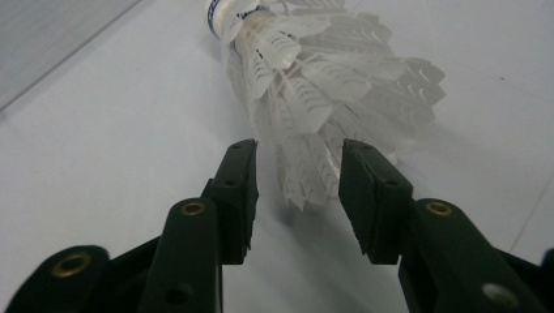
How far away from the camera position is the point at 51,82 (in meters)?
0.17

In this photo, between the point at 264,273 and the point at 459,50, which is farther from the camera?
the point at 459,50

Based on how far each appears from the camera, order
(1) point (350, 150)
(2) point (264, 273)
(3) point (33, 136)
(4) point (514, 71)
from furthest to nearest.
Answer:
(3) point (33, 136), (4) point (514, 71), (2) point (264, 273), (1) point (350, 150)

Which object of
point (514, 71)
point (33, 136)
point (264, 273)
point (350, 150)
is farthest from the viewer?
point (33, 136)

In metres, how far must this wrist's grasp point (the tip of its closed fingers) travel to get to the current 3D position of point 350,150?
0.03

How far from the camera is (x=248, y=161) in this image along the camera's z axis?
8.5 cm

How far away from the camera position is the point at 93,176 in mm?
143

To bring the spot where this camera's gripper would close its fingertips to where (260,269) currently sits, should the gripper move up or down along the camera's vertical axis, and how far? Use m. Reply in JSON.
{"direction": "down", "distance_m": 0.040}

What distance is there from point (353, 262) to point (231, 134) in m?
0.08

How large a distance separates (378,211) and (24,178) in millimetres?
175

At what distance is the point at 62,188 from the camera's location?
14.2 centimetres

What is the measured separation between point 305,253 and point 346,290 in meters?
0.02

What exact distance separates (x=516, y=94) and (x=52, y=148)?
0.773 ft

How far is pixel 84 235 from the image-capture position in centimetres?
13.1

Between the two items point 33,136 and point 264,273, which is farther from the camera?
point 33,136

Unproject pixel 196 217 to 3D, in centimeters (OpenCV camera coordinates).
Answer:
(-1.8, 1.4, 6.5)

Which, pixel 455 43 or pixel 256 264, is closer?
pixel 256 264

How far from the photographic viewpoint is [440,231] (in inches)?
2.37

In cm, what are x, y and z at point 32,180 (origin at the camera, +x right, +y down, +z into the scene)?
(-12.7, 1.3, 14.7)

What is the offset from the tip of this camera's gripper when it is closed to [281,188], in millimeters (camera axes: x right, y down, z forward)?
(-7, 7, 5)

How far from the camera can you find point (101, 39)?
0.602 feet

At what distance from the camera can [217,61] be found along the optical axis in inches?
6.43

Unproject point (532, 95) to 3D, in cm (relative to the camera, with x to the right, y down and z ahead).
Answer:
(11.8, -2.8, 13.0)

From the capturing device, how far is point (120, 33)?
18.4 cm

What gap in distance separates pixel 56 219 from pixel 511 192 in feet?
0.67

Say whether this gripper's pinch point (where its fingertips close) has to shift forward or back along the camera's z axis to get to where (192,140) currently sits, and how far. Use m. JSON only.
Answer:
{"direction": "forward", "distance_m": 0.032}

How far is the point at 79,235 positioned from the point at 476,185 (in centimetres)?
17.7
